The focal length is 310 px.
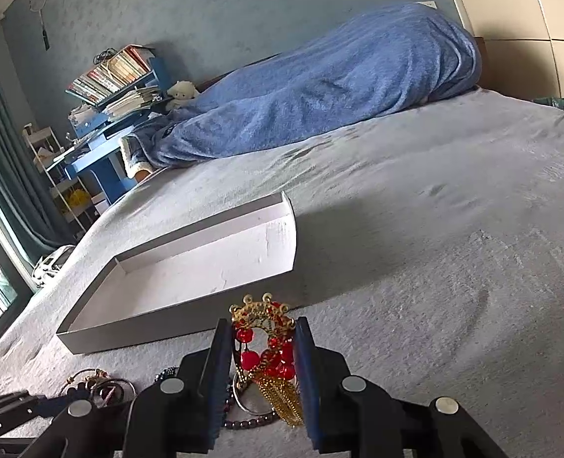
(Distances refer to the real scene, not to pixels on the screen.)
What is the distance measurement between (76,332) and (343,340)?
0.273m

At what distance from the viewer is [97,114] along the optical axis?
163.9 centimetres

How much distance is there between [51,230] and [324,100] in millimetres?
1979

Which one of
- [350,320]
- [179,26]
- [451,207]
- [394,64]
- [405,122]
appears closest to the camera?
[350,320]

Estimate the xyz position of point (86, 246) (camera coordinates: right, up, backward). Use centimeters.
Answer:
(-50.3, -3.6, -67.1)

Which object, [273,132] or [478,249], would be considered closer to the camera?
[478,249]

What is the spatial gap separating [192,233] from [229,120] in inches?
30.16

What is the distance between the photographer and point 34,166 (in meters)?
1.669

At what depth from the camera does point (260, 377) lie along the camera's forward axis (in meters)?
0.112

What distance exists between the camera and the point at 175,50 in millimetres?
1596

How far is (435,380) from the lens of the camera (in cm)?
14.6

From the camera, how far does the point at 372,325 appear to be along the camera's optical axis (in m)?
0.205

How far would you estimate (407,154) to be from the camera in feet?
1.605

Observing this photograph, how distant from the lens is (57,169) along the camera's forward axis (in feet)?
5.992

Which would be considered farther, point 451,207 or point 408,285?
point 451,207

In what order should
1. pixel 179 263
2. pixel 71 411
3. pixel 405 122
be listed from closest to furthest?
pixel 71 411 < pixel 179 263 < pixel 405 122

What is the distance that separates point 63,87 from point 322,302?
2.478 metres

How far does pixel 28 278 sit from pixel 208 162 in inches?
66.59

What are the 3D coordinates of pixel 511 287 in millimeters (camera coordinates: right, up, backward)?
(173, -39, -177)

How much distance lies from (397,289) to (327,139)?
2.051ft

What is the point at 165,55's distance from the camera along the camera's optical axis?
161.1cm

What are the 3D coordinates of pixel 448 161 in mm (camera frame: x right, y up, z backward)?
(255, 108, -410)

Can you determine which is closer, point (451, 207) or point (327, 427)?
point (327, 427)
